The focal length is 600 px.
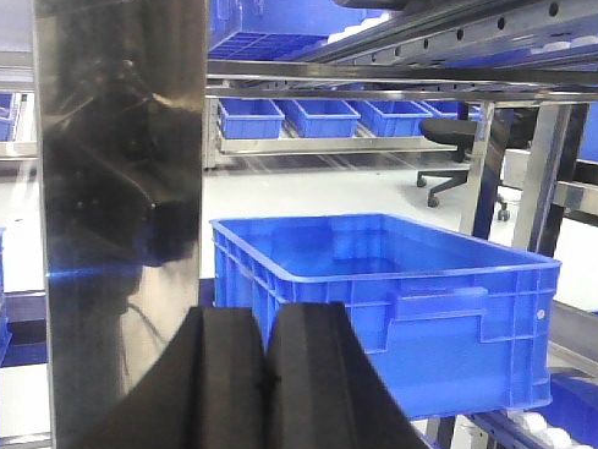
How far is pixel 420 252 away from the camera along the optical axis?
3.049 ft

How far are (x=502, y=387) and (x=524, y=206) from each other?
0.458 meters

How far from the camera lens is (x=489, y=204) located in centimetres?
104.6

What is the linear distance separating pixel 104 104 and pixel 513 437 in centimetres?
66.4

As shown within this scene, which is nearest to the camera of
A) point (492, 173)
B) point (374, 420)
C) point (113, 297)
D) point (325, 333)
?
point (374, 420)

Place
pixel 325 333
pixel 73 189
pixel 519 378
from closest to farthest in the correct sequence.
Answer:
1. pixel 325 333
2. pixel 73 189
3. pixel 519 378

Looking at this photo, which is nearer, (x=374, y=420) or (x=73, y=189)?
(x=374, y=420)

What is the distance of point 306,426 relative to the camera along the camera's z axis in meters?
0.085

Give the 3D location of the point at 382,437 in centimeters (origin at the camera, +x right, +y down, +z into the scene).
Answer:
(1.1, 2.8, 8.3)

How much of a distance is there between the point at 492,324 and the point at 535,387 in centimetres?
9.1

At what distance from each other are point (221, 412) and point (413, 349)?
0.558 m

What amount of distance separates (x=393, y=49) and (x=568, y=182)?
0.587m

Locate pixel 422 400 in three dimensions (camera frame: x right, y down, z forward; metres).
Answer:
(0.126, 0.179, 0.638)

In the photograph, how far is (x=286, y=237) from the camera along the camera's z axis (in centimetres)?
97.8

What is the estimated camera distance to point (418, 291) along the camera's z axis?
0.614 m

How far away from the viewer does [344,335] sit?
108mm

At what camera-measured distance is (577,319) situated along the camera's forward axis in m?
0.986

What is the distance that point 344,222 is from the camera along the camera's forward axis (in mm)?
1002

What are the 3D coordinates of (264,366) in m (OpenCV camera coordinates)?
(-0.006, 0.024, 0.102)

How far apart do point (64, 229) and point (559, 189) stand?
3.220 ft

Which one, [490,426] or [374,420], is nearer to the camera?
[374,420]

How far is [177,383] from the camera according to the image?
0.093m

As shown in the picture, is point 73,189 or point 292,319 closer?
point 292,319
